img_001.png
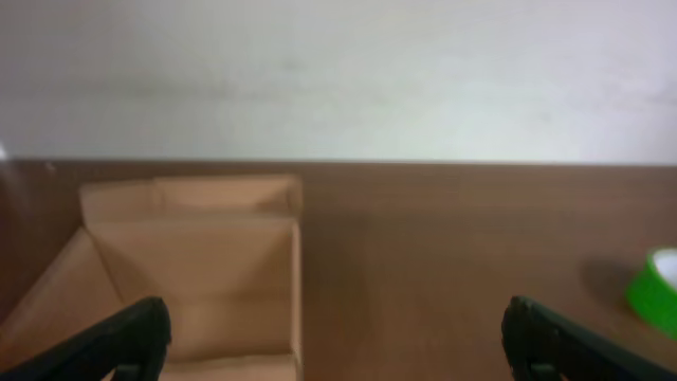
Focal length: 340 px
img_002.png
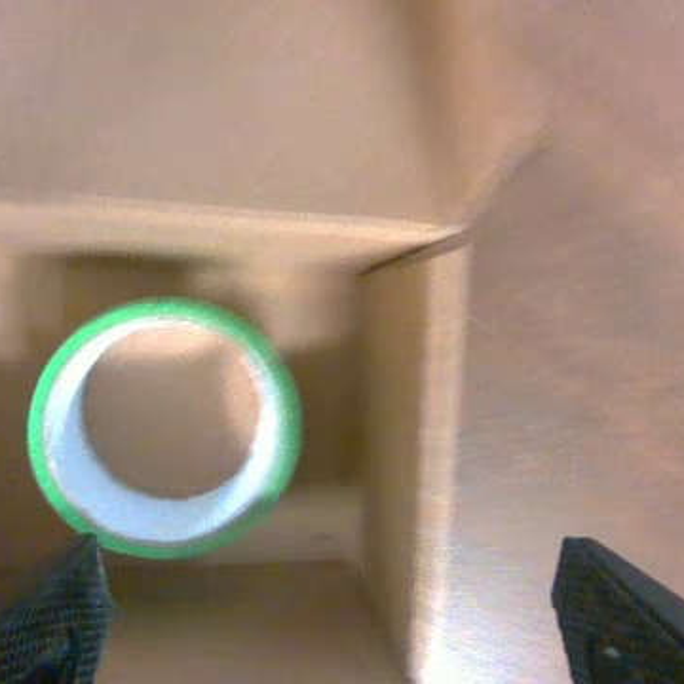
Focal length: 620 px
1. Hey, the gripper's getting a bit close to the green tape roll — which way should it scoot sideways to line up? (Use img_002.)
left
